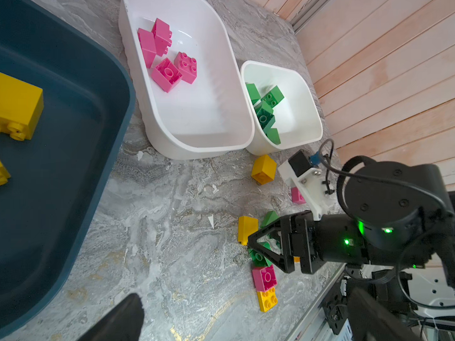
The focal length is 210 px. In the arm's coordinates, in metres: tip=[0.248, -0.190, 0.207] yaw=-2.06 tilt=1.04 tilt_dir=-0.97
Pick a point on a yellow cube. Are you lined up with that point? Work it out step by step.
Yellow cube: pixel (10, 105)
Spot straight below the gripper: (131, 289)
Error right in the picture ~ -0.134 m
Error up in the picture ~ 0.141 m
Picture right, in the arm's axes = (cos(yaw), sin(yaw)) = (cos(-2.06), sin(-2.06)) = (-0.470, -0.883)
Picture up, in the arm's axes = (-sin(yaw), cos(yaw)) = (0.883, -0.470)
Move = error right * picture right + error up * picture up = -0.134 * (-0.470, -0.883) + 0.141 * (0.883, -0.470) = (0.187, 0.052) m
New position = tip + move = (0.248, -0.190) + (0.187, 0.052) = (0.435, -0.138) m
Distance to move = sqrt(0.187**2 + 0.052**2) = 0.194 m
Lined up (within 0.02 m)? 0.194 >= 0.02, so no
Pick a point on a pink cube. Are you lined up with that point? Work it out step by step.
Pink cube: pixel (185, 62)
Spot straight below the gripper: (131, 289)
Error right in the picture ~ 0.011 m
Error up in the picture ~ 0.305 m
Picture right, in the arm's axes = (cos(yaw), sin(yaw)) = (cos(-2.06), sin(-2.06)) = (-0.470, -0.883)
Picture up, in the arm's axes = (-sin(yaw), cos(yaw)) = (0.883, -0.470)
Move = error right * picture right + error up * picture up = 0.011 * (-0.470, -0.883) + 0.305 * (0.883, -0.470) = (0.264, -0.153) m
New position = tip + move = (0.248, -0.190) + (0.264, -0.153) = (0.512, -0.343) m
Distance to move = sqrt(0.264**2 + (-0.153)**2) = 0.305 m
Lined up (within 0.02 m)? 0.305 >= 0.02, so no
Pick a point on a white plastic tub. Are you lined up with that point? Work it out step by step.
White plastic tub: pixel (197, 119)
Spot straight below the gripper: (131, 289)
Error right in the picture ~ 0.053 m
Error up in the picture ~ 0.238 m
Picture right, in the arm's axes = (cos(yaw), sin(yaw)) = (cos(-2.06), sin(-2.06)) = (-0.470, -0.883)
Picture up, in the arm's axes = (-sin(yaw), cos(yaw)) = (0.883, -0.470)
Move = error right * picture right + error up * picture up = 0.053 * (-0.470, -0.883) + 0.238 * (0.883, -0.470) = (0.185, -0.159) m
New position = tip + move = (0.248, -0.190) + (0.185, -0.159) = (0.433, -0.349) m
Distance to move = sqrt(0.185**2 + (-0.159)**2) = 0.244 m
Lined up (within 0.02 m)? 0.244 >= 0.02, so no
